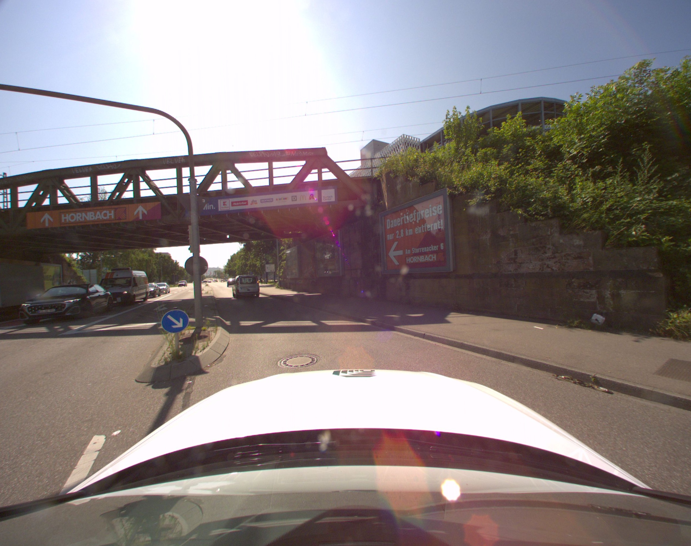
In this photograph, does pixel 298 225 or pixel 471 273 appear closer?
pixel 471 273

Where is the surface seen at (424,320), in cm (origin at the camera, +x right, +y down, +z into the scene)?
(225, 146, 791)

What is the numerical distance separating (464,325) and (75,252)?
34925 millimetres

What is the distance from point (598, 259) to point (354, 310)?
7.53m

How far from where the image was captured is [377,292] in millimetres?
13042

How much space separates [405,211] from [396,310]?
13.1 ft

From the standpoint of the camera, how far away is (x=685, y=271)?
4893 mm

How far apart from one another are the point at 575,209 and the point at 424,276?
5.06m

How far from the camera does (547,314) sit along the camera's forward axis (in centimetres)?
651

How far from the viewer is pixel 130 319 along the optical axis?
1219 centimetres

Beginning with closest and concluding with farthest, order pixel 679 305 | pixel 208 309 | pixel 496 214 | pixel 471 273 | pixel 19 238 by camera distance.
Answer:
pixel 679 305
pixel 496 214
pixel 471 273
pixel 208 309
pixel 19 238

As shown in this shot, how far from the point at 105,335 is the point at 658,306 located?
14.2 metres

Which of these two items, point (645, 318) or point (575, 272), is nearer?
point (645, 318)

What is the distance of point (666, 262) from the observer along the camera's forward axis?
520 cm

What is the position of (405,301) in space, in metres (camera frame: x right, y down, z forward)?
(2.38, 1.29, 11.20)

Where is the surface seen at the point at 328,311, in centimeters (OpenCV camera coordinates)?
(-91, 167, 1092)

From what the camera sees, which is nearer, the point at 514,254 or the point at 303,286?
the point at 514,254

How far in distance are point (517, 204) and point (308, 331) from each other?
6998mm

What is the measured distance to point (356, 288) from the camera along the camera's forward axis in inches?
582

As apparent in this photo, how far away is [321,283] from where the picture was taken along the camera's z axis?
19416 mm

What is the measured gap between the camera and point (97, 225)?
1556 centimetres

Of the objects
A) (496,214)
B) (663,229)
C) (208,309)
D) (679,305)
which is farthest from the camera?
(208,309)

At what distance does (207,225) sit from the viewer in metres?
18.0
